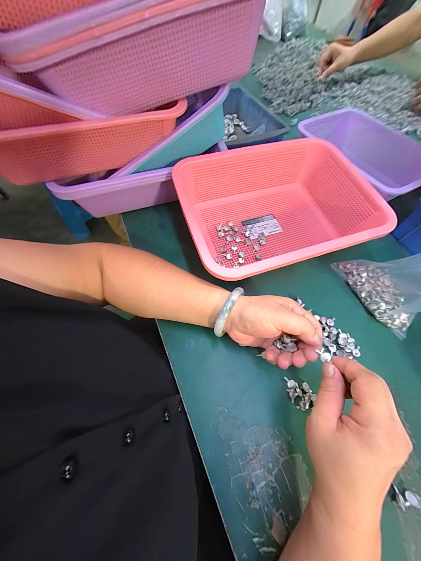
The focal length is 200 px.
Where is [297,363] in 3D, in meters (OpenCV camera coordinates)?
(0.096, 0.091, 0.215)

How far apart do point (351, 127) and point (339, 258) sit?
1.191 ft

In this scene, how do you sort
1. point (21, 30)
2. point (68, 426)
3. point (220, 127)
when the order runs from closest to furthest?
point (68, 426) → point (21, 30) → point (220, 127)

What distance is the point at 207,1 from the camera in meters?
0.194

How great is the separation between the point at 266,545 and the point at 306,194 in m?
0.514

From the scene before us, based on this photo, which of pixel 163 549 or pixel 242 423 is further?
pixel 242 423

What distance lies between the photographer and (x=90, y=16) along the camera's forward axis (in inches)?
6.86

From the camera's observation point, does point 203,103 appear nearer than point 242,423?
No

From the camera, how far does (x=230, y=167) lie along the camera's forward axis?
34.6cm

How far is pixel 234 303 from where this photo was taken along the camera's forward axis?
0.227 meters

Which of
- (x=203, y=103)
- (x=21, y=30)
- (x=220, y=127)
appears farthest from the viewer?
(x=220, y=127)

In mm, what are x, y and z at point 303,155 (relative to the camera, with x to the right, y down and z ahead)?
(177, -238, 372)

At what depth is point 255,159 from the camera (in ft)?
1.140

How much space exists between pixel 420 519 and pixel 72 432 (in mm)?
350

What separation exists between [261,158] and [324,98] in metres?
0.560

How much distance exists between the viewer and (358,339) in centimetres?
28.7

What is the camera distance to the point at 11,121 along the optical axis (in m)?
0.234

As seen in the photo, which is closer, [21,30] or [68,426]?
[68,426]

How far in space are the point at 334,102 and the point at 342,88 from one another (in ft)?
0.306

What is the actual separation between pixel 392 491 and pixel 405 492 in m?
0.012

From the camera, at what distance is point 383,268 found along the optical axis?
330 mm

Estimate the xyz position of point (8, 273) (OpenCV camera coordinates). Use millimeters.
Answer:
(-171, -6, 166)

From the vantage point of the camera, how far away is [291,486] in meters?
0.213
